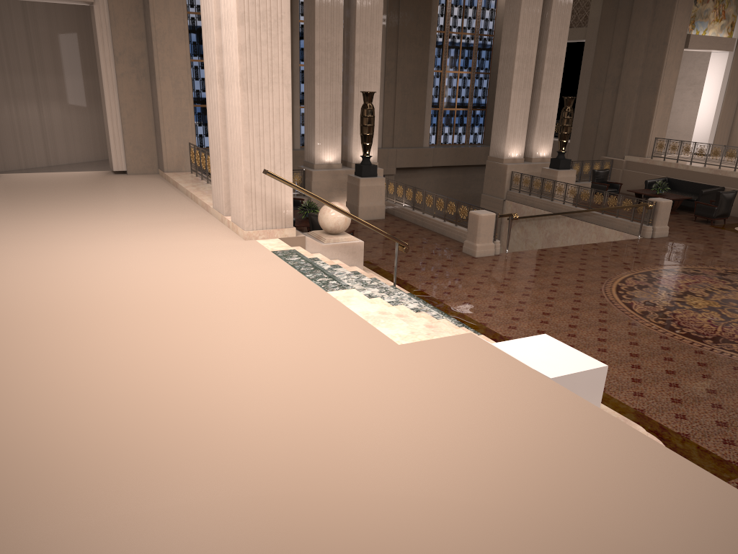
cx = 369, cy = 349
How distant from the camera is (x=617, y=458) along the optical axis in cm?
394

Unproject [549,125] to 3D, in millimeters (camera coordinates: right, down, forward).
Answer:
(5204, -6454, 18304)

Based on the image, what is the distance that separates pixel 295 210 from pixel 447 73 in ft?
45.8

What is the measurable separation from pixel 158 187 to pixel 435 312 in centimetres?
695

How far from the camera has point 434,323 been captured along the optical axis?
7.10 metres

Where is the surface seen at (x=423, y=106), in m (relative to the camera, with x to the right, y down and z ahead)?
(2.02, -9.05, 23.60)

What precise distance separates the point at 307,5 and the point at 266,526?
14.3 meters

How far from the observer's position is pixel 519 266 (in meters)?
11.6

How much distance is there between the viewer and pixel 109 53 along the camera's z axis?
12.8 m

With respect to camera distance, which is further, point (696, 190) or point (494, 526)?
point (696, 190)

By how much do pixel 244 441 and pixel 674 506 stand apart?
2.52m

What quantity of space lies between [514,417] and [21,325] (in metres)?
4.30

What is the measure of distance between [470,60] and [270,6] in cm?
1884

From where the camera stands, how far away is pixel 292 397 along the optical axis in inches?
179

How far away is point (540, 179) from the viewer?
17.7m

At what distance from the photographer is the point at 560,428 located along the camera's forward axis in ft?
14.0

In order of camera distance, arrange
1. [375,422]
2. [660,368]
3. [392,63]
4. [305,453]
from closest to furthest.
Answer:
[305,453] → [375,422] → [660,368] → [392,63]

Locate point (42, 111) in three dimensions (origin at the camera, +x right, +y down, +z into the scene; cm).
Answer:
(-968, -706, 1881)

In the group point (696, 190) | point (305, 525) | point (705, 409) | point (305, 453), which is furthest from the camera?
point (696, 190)

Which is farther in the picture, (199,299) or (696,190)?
(696,190)

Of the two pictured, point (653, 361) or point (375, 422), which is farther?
point (653, 361)

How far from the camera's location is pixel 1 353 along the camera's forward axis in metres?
5.06

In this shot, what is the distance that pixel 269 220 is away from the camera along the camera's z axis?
8784 mm
